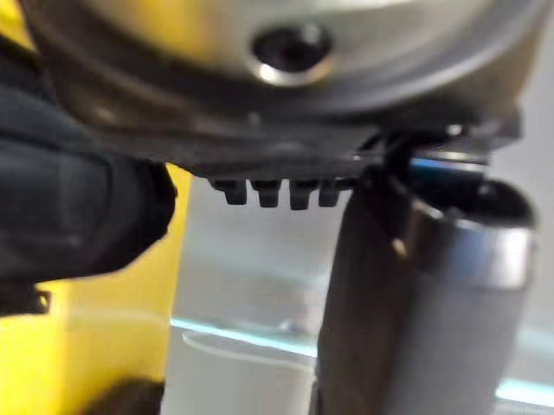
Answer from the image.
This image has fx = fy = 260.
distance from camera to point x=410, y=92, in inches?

1.7 in

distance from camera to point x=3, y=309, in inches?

4.9 in

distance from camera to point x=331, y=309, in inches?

2.7 in

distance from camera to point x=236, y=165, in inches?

2.7 in

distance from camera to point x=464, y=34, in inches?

1.5 in

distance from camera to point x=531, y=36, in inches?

1.6 in

